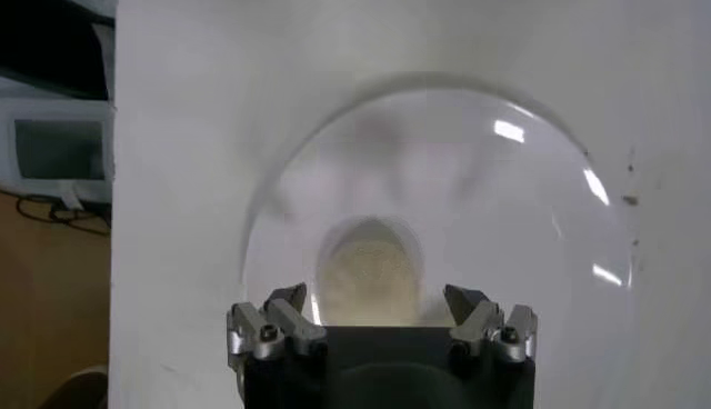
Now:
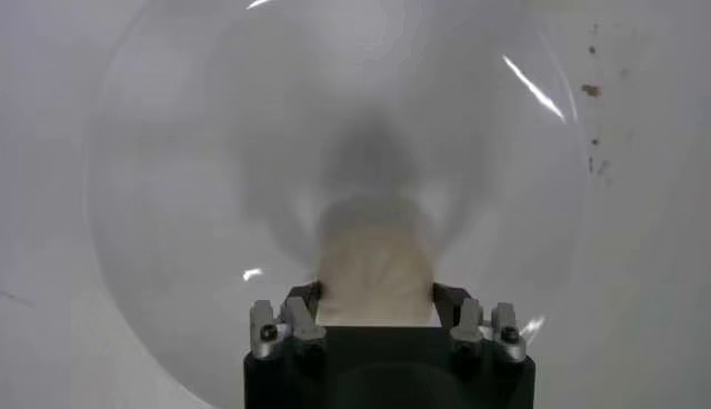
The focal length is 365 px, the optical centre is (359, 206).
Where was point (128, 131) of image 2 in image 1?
[271, 243]
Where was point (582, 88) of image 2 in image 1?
[623, 198]
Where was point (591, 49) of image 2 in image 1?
[630, 168]
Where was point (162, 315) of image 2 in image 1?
hidden
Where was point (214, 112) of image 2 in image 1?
[333, 225]
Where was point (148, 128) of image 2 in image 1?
[285, 239]
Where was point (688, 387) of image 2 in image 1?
out of view
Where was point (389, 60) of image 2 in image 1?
[468, 183]
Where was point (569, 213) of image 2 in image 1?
[615, 307]
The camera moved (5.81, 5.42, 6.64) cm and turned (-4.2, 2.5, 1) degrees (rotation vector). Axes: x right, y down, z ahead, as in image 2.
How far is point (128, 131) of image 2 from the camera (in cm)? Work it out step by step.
In image 1: (271, 243)
Lens distortion: small
With the camera's turn undone = (271, 243) rotated by (4.2, -2.5, -1) degrees = (255, 218)
Disparity in x = 255 - 128 = 127 px
Pixels from centre = 255 - 359 = -104 px
Depth = (focal length · move right - pixels from centre · move ahead) / disparity = (365 · 5.81 - (-104) · 6.64) / 127 = (2120.65 - (-690.56)) / 127 = 2811.21 / 127 = 22.1 cm
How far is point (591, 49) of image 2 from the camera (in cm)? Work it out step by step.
In image 1: (630, 168)
Lens distortion: small
With the camera's turn undone = (630, 168) rotated by (4.2, -2.5, -1) degrees = (608, 138)
Disparity in y = 138 - 49 = 89 px
Pixels from centre = 138 - 206 = -68 px
Depth = (focal length · move down - pixels from centre · move ahead) / disparity = (365 · 5.42 - (-68) · 6.64) / 89 = (1978.3 - (-451.52)) / 89 = 2429.82 / 89 = 27.3 cm
